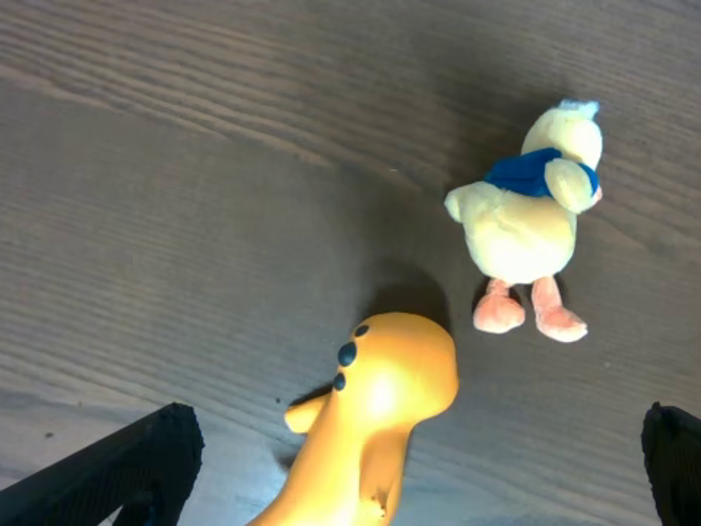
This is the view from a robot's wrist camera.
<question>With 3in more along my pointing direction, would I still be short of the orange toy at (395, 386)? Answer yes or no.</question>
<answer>Yes.</answer>
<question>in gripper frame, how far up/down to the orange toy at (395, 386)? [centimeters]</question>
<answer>9.1cm down.</answer>
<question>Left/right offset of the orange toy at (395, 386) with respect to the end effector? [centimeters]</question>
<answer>1.1cm to the left.</answer>
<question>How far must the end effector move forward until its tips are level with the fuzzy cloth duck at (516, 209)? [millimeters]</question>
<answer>176mm.</answer>
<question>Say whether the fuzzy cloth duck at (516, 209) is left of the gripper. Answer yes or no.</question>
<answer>No.</answer>
